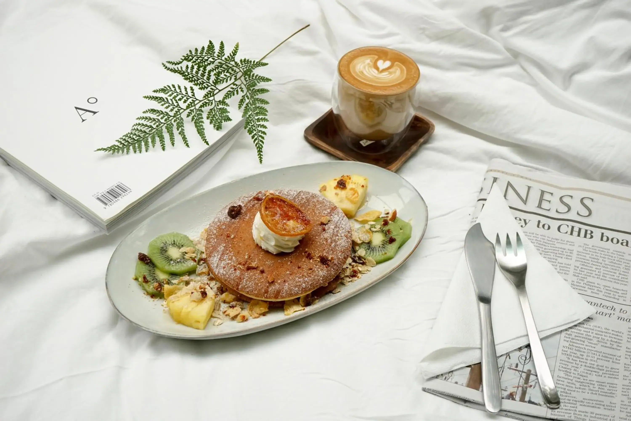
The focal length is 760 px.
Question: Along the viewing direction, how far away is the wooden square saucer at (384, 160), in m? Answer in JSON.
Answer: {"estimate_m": 0.842}

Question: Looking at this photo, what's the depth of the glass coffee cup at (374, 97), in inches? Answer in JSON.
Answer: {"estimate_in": 31.3}

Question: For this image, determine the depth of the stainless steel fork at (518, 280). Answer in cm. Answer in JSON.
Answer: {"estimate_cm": 70.9}

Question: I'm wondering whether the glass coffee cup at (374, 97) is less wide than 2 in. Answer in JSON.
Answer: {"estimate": false}

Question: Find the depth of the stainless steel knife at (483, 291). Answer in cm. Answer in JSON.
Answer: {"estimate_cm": 70.3}

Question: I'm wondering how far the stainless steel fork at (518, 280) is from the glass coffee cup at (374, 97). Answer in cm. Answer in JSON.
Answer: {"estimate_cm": 23.8}

